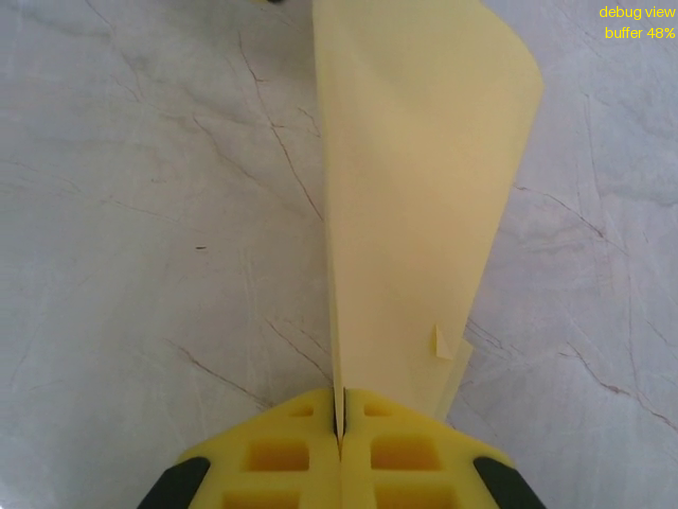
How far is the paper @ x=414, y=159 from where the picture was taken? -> 0.126 m
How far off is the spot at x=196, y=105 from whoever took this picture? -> 0.112 m
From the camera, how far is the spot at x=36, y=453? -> 0.085 m
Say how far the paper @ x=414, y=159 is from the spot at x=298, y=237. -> 0.044 m
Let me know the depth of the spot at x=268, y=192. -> 0.113 m
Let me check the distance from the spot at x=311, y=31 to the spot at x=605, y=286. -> 0.132 m
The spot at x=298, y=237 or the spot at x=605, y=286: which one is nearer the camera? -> The spot at x=298, y=237
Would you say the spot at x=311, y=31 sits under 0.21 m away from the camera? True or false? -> True
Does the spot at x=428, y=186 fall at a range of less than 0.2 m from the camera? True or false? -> True
